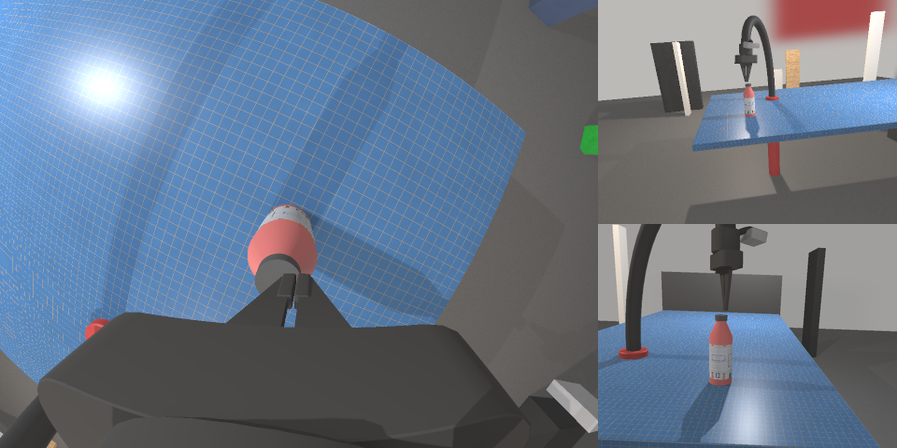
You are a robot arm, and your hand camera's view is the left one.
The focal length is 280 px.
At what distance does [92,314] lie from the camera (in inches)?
14.65

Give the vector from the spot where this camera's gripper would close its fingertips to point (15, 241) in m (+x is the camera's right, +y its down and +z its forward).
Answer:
(-0.542, 0.000, 0.183)

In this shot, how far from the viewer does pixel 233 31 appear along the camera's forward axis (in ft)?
0.97

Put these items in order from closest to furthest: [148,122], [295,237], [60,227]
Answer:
[295,237], [148,122], [60,227]

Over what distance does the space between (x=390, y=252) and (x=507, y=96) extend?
1.07 metres

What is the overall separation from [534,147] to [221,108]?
1.28 meters

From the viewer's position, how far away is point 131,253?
0.35 m

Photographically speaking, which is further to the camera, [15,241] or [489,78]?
[489,78]

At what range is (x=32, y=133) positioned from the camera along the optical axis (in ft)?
1.03

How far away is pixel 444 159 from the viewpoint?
1.077ft

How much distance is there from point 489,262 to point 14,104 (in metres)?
1.56

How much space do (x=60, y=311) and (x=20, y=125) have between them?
1.120 feet

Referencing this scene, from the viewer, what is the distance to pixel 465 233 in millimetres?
348

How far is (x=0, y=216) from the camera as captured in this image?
1.113ft

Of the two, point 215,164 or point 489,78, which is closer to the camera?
point 215,164

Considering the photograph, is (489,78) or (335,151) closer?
(335,151)

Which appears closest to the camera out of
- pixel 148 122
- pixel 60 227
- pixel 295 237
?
pixel 295 237

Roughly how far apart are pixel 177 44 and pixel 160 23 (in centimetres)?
5.1

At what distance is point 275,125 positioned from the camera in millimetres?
321

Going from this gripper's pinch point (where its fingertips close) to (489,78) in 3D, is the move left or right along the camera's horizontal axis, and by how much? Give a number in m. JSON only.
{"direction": "right", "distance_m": 0.761}

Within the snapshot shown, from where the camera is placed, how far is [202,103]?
0.32 m

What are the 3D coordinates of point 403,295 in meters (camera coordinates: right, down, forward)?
(0.144, 0.099, 0.364)

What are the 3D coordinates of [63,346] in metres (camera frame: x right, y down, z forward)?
(-0.469, 0.240, 0.389)

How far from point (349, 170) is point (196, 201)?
0.19 meters

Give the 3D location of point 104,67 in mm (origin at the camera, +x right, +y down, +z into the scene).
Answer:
(-283, -224, 300)

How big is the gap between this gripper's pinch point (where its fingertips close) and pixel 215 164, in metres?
0.22
